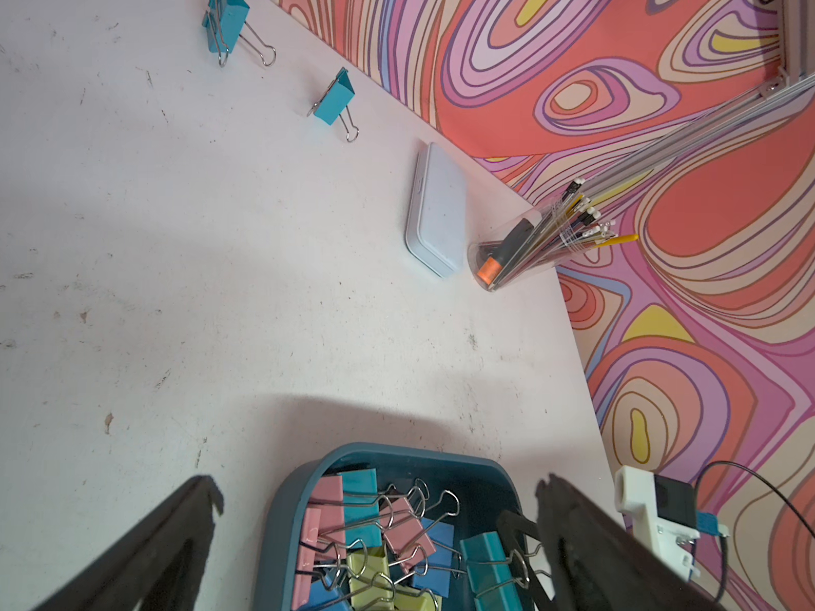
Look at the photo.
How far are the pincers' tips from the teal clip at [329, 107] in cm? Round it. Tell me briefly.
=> Looks like 41 centimetres.
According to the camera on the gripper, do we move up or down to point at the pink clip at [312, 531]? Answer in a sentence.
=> Go down.
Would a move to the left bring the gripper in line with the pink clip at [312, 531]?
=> yes
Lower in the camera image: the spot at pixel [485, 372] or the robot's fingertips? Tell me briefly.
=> The robot's fingertips are lower in the camera image.
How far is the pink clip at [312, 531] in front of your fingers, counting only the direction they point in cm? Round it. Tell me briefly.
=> 8 centimetres along the approach axis.
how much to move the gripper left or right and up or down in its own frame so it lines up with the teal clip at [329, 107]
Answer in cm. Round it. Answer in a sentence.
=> Go 5 centimetres to the left and 10 centimetres up.
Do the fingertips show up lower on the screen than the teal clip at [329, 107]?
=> Yes.
